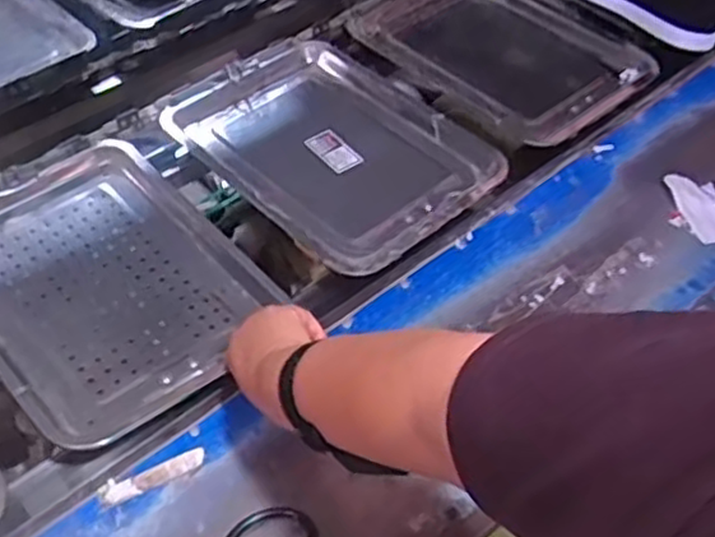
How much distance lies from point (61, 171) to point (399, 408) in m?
0.61

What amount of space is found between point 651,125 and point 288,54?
51.0cm

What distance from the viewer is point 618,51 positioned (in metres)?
1.12

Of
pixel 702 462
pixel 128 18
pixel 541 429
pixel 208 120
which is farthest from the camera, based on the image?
pixel 128 18

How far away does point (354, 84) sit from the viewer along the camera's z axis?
1015mm

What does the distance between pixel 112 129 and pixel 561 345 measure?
29.12 inches

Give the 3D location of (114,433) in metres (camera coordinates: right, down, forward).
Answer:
(-0.208, 0.141, 0.635)

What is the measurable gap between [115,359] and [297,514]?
225 millimetres

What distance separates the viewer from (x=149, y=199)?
0.86 meters

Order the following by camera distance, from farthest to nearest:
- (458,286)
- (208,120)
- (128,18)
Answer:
(128,18)
(208,120)
(458,286)

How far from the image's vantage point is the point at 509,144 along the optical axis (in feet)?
3.04

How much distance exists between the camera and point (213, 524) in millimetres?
643

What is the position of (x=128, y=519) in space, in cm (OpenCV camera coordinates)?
(-20.0, 21.9, 64.4)

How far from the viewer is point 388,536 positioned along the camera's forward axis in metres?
0.66

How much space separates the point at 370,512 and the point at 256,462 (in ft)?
0.37

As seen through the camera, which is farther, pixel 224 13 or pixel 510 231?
pixel 224 13

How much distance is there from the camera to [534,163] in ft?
3.07

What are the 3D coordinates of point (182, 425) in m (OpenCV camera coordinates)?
(-0.163, 0.146, 0.694)

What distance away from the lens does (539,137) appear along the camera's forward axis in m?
0.94

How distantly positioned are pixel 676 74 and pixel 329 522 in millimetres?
816

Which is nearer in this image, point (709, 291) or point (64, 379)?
point (64, 379)

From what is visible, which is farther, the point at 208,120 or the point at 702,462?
the point at 208,120

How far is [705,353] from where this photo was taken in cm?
25.0
